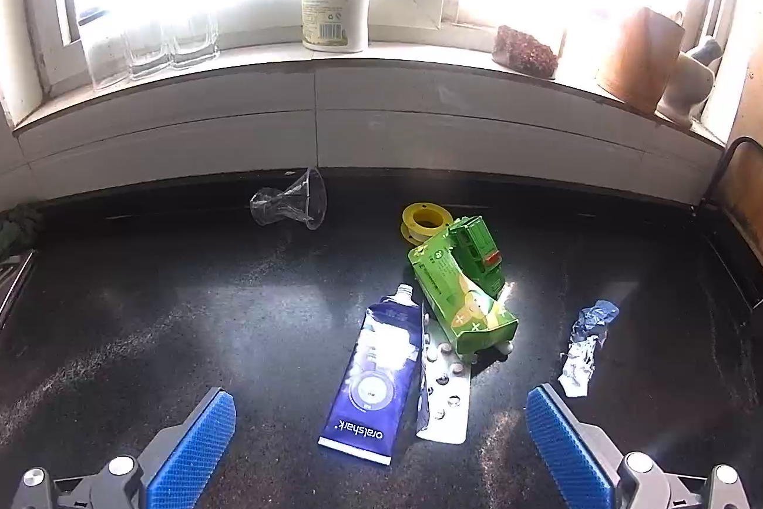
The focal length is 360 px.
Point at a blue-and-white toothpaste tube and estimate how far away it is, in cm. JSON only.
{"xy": [367, 408], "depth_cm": 26.1}
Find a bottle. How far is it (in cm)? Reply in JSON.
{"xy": [334, 5], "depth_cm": 27.6}
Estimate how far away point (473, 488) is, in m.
0.23
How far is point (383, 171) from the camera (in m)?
0.41
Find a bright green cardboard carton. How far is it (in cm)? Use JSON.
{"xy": [474, 321], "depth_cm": 28.1}
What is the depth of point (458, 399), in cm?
27.6
